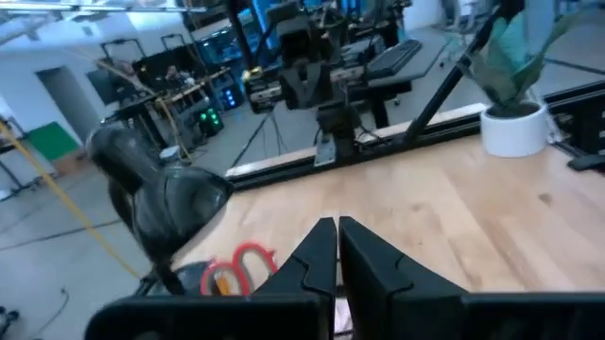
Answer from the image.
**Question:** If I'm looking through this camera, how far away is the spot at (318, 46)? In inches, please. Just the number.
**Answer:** 17.5

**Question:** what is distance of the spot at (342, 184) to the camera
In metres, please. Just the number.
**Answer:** 0.644

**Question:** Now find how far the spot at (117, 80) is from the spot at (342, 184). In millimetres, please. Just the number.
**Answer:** 3927

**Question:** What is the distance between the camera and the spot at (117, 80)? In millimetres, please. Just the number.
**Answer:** 3612

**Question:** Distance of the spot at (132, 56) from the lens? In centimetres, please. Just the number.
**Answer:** 459.0

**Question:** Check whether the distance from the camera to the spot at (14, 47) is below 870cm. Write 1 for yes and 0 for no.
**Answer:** 1

